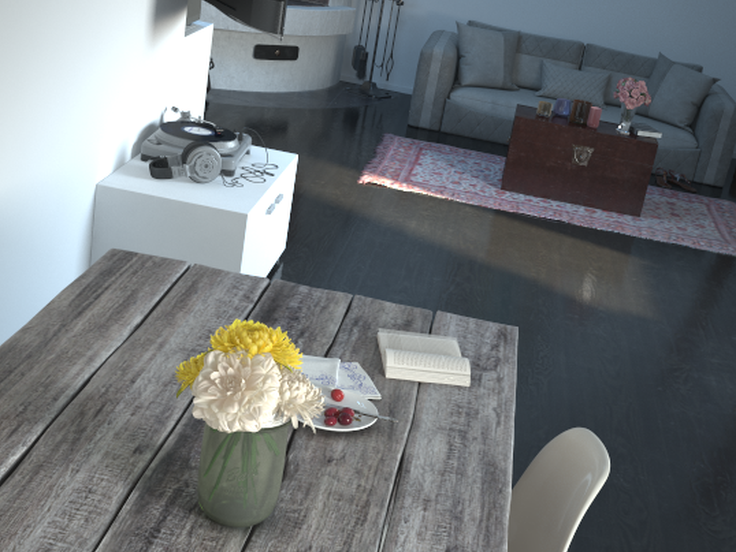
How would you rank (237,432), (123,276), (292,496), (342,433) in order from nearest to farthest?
(237,432) → (292,496) → (342,433) → (123,276)

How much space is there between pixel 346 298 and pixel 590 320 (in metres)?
2.75

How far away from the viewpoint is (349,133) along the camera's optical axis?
8660 mm

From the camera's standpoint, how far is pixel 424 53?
9033mm

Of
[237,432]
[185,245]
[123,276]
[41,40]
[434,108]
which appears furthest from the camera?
[434,108]

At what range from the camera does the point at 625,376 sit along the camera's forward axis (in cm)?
518

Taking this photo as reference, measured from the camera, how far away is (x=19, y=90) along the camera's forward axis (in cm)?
388

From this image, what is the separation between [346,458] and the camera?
2411 millimetres

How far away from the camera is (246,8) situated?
5182mm

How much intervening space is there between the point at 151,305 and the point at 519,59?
22.9 feet

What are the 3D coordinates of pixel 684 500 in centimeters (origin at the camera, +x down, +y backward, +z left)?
(79, -417, -111)

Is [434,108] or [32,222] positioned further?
[434,108]

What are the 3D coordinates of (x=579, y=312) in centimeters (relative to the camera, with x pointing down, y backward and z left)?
(18, -587, -103)

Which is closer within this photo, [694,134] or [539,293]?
[539,293]

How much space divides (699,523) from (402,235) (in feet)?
9.55

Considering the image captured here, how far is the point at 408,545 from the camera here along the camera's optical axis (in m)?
2.14

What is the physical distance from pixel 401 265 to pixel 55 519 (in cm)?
413

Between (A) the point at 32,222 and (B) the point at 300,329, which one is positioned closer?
(B) the point at 300,329

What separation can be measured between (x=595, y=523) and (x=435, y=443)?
1572 mm

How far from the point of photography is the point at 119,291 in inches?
120

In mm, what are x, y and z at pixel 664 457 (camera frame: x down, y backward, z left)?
(680, -4478, -1112)

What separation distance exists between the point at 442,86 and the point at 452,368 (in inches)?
254

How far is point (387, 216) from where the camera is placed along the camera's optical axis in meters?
6.87
